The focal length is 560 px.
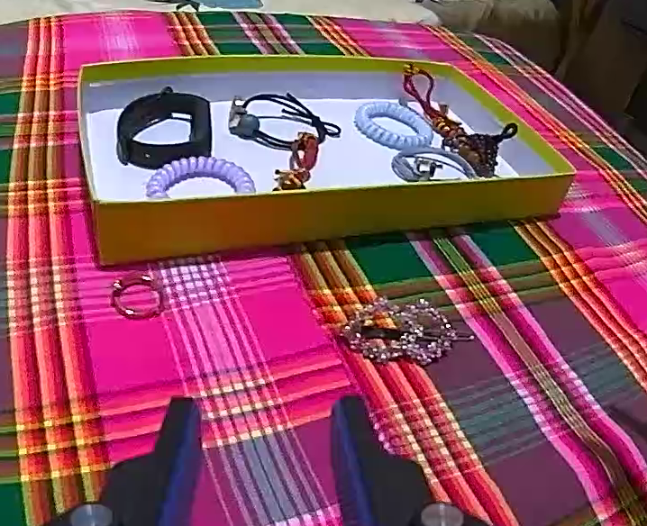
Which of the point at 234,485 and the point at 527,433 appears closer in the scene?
the point at 234,485

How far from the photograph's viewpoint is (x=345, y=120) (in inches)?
14.37

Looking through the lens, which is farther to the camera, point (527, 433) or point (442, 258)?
point (442, 258)

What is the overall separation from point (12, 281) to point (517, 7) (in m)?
1.240

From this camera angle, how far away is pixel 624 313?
0.920 feet

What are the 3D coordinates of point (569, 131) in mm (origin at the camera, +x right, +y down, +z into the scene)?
(223, -118, 456)

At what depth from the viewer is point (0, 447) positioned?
154mm

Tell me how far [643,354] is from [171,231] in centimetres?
24.6

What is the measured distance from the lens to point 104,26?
1.400ft

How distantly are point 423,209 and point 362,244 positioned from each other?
37 mm

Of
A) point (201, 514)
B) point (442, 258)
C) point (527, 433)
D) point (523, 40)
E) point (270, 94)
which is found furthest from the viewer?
point (523, 40)

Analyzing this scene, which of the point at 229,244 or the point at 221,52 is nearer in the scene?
the point at 229,244

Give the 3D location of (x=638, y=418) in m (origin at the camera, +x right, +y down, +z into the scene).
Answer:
(0.150, 0.071, 0.223)

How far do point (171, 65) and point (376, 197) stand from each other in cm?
16.6

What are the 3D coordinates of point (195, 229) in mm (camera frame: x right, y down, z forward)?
(-54, -14, 231)

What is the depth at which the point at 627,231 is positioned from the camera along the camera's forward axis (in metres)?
0.353

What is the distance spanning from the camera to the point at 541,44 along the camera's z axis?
3.929 ft

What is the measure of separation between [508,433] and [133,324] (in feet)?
0.510

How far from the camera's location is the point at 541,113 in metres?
0.467

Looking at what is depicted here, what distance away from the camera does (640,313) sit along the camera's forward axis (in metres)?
0.284

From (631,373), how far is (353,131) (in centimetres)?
22.4

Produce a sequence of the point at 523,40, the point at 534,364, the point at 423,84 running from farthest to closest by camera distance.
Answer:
the point at 523,40
the point at 423,84
the point at 534,364

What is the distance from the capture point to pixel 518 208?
12.35 inches
